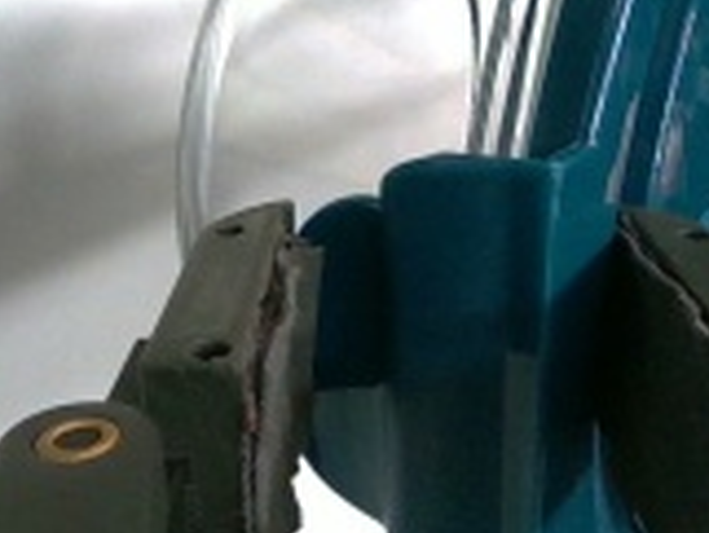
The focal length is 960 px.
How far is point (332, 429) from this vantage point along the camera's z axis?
12.1cm

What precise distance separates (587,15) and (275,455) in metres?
0.056

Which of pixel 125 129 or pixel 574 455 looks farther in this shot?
pixel 125 129

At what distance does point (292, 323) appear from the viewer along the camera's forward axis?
0.304 feet

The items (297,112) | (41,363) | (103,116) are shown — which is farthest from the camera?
(103,116)

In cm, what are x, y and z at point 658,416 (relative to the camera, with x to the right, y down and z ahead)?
(2.8, 1.4, 8.8)

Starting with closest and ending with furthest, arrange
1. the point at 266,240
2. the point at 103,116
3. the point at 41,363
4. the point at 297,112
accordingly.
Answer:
the point at 266,240 < the point at 297,112 < the point at 41,363 < the point at 103,116

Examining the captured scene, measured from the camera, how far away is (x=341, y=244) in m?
0.104

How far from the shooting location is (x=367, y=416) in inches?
4.52

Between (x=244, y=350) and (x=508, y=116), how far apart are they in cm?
4.3

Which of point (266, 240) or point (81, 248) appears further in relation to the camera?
point (81, 248)

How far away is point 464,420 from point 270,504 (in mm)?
25

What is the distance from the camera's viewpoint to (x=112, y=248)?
252 millimetres

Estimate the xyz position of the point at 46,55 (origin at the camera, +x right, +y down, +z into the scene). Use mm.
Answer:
(-84, -58, 261)

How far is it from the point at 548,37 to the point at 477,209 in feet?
0.074

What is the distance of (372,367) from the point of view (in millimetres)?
106

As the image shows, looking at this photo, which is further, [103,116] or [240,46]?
[103,116]

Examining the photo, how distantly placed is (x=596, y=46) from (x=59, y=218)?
17.7 cm

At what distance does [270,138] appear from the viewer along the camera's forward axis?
158 mm

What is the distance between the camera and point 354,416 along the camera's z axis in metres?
0.117

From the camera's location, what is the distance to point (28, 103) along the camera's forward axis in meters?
0.251

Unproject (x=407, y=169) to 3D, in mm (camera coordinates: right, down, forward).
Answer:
(5, -10, 95)
